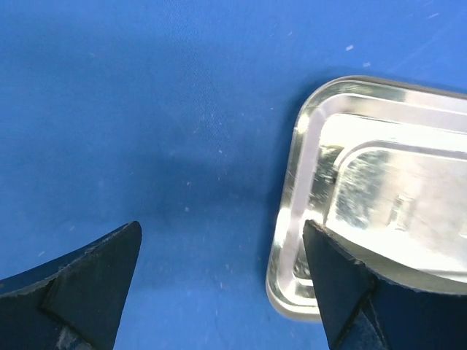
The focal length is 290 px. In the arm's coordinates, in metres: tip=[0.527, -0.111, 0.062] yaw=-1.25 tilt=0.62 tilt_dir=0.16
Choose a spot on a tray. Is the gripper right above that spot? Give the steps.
Tray: pixel (376, 168)
Where the gripper would land: (218, 203)
Gap right in the picture ~ 0.106 m
Gap up in the picture ~ 0.021 m
Picture right, in the arm's axes = (cos(yaw), sin(yaw)) = (cos(-1.25), sin(-1.25)) = (0.315, -0.949)
Picture up, in the arm's axes = (-sin(yaw), cos(yaw)) = (0.949, 0.315)
Move = gap right * picture right + gap up * picture up = 0.106 * (0.315, -0.949) + 0.021 * (0.949, 0.315) = (0.053, -0.094) m
New position = tip + move = (0.527, -0.111) + (0.053, -0.094) = (0.580, -0.205) m
Length of the move = sqrt(0.053**2 + (-0.094)**2) = 0.108 m
Lined up (within 0.02 m)? 0.108 >= 0.02, so no
